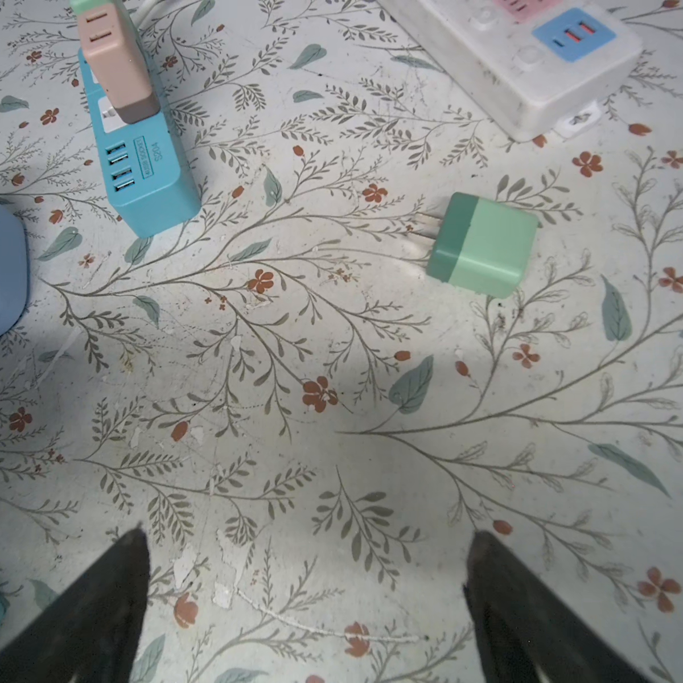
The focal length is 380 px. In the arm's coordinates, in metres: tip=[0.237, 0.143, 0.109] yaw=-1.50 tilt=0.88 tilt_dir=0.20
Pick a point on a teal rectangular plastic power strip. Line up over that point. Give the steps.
Teal rectangular plastic power strip: at (149, 177)
Going straight down, the gripper lands at: (336, 528)
Gap right in the image ≈ -0.105 m
Gap up in the image ≈ 0.186 m
Image right, in the arm's axes = (cos(yaw), sin(yaw)) = (cos(-1.50), sin(-1.50)) = (0.071, -0.997)
Image up, in the arm's axes = (-sin(yaw), cos(yaw)) = (0.997, 0.071)
Move = gap right × image right + gap up × image up = -0.105 × (0.071, -0.997) + 0.186 × (0.997, 0.071) = (0.178, 0.118) m
Target = tip + move = (0.237, 0.143) + (0.178, 0.118) = (0.415, 0.261) m
Distance to move = √(0.178² + 0.118²) = 0.214 m
Lined up before moving (within 0.02 m)? 0.214 ≥ 0.02, so no
